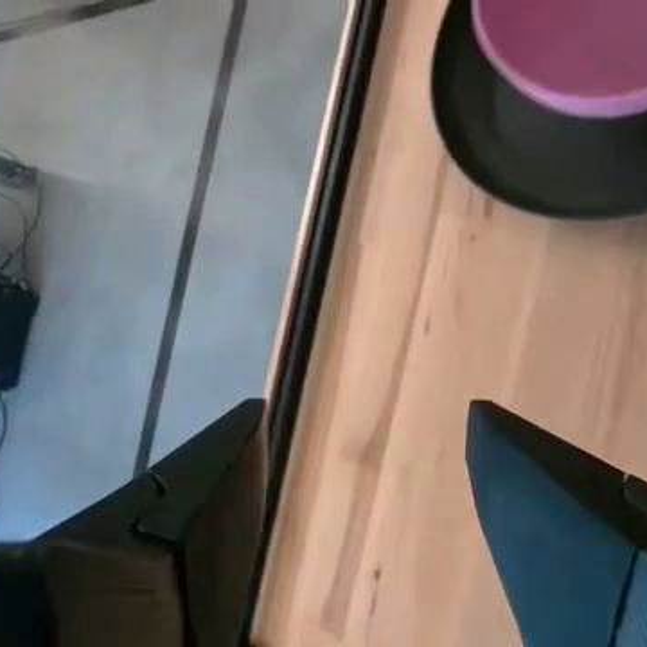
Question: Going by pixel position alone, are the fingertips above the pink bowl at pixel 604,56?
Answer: No.

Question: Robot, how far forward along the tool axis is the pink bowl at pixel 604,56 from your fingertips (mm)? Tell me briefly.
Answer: Close to 292 mm.

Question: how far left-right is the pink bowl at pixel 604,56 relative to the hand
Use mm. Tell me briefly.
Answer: Probably 160 mm right.

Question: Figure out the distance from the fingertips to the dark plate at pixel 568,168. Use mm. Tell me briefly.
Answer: roughly 341 mm

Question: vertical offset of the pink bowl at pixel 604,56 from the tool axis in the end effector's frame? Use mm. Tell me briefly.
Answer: Move 92 mm up.

